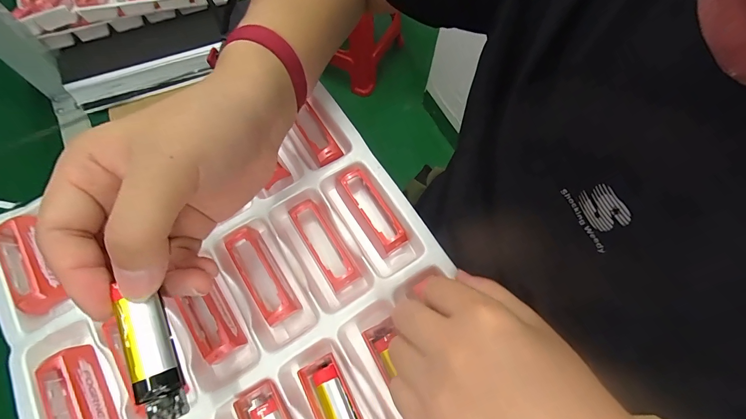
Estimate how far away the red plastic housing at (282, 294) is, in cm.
26.6
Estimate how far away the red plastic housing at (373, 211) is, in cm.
28.8
